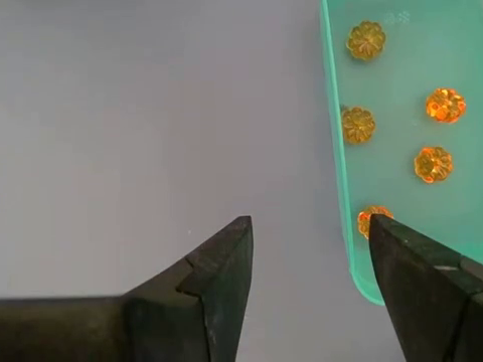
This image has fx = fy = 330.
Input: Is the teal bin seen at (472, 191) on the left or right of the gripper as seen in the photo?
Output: Right
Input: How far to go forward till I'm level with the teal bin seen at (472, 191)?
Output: About 10.0 centimeters
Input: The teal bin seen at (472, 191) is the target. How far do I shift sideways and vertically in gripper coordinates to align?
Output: 11.5 centimeters right, 2.5 centimeters down
